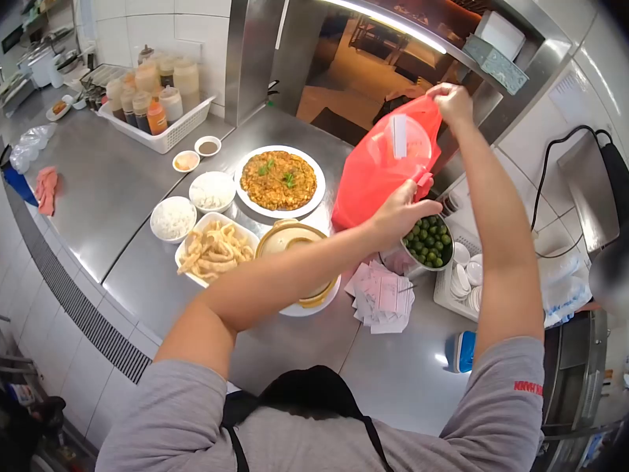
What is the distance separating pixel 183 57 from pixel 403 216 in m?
0.645

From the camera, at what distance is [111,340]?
917 millimetres

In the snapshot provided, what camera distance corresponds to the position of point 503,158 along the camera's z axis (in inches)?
15.31

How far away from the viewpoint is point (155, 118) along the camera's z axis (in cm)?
45.5

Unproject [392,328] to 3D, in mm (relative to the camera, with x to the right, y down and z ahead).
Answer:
(171, 200, 485)

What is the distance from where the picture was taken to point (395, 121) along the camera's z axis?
14.44 inches

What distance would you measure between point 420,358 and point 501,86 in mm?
773

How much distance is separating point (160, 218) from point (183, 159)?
0.199m

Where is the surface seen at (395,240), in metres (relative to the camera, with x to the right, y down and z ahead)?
(0.094, 0.005, 0.272)

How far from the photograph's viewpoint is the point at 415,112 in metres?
0.432

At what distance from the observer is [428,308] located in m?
0.580

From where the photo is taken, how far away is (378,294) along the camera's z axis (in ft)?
1.577

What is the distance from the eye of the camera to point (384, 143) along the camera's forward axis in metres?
0.410

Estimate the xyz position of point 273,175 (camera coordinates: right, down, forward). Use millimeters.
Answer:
(-101, -149, 583)

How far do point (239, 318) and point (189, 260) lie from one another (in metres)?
0.244

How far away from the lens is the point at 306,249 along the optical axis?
26.3 cm

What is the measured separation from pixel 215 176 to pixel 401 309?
19.60 inches

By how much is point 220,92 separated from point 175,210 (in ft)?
1.238
